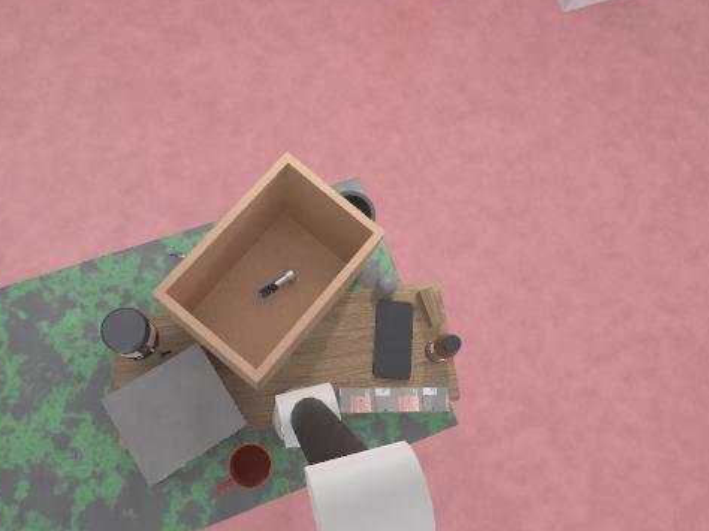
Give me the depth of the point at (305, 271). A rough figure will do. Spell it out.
forty-three inches
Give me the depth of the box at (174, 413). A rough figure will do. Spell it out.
thirty-eight inches
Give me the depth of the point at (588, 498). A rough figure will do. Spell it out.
seventy-three inches
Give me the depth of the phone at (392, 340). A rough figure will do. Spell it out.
forty-three inches
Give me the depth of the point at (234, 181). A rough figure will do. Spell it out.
seventy-seven inches
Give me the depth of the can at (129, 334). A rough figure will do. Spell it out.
thirty-six inches
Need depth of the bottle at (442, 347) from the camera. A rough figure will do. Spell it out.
forty inches
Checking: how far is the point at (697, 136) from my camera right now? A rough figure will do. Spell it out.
ninety inches
